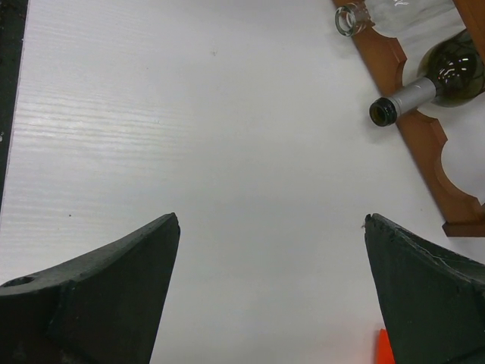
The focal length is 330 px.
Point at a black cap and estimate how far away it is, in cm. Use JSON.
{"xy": [383, 115], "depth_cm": 32.7}
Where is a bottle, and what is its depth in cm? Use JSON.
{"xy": [455, 80], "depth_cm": 34.4}
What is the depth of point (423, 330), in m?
0.09
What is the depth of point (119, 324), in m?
0.09
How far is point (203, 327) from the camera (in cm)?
26.1
